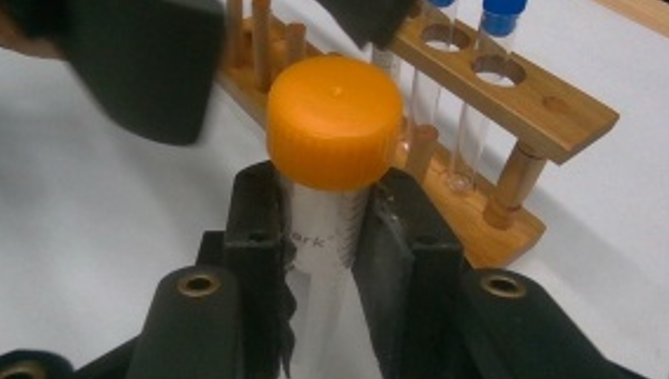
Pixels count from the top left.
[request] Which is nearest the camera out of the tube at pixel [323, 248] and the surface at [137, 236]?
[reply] tube at pixel [323, 248]
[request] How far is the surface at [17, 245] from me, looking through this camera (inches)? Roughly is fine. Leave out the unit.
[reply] 9
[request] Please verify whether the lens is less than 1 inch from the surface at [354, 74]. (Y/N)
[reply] N.
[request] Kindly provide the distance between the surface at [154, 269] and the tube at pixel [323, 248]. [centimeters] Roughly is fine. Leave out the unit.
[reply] 17
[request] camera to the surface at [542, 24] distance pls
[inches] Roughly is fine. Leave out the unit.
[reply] 17
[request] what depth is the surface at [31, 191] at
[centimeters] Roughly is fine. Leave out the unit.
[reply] 26
